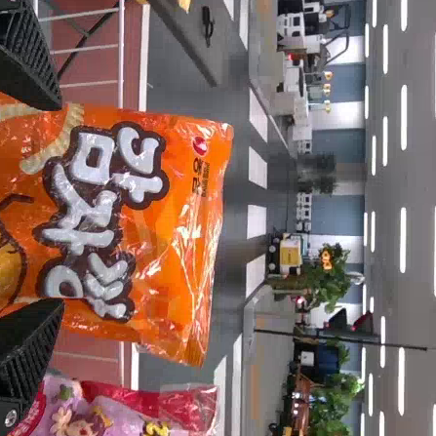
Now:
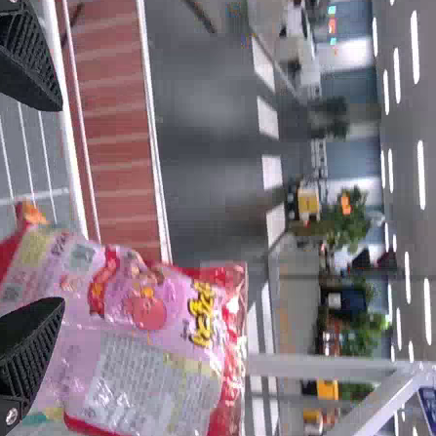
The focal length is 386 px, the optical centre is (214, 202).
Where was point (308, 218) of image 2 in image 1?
[288, 271]
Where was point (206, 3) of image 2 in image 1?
[209, 55]
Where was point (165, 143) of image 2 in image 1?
hidden
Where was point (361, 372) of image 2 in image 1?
out of view
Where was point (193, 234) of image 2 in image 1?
hidden
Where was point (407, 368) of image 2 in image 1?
out of view
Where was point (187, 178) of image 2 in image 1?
hidden
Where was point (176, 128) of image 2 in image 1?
hidden
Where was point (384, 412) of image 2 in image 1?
out of view
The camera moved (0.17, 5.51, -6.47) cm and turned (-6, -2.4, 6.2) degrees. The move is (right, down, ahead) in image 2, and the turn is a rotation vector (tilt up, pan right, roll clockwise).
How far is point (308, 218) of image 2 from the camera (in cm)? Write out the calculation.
Match in image 1: (288, 271)
Lens distortion: small
Without the rotation = (288, 271) rotated by (6, 2.4, -6.2) degrees = (309, 221)
Shift in y = 221 - 218 = 3 px, too small to triangulate
Depth: about 712.6 cm
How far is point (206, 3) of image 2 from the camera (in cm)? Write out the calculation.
Match in image 1: (209, 55)
Lens distortion: small
Without the rotation = (209, 55) rotated by (6, 2.4, -6.2) degrees = (206, 7)
Shift in y = 7 - 3 = 4 px, too small to triangulate
Depth: about 142.1 cm
